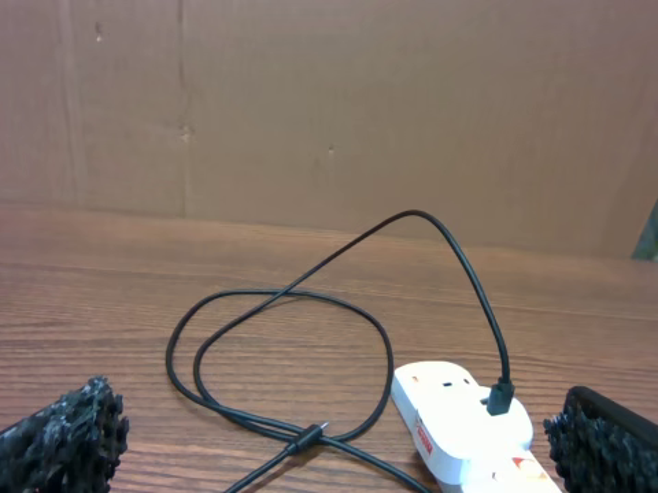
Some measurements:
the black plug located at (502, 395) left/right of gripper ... Right.
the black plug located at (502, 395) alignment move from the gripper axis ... 9.2cm right, 12.2cm down.
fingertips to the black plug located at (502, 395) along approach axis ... 13.4cm.
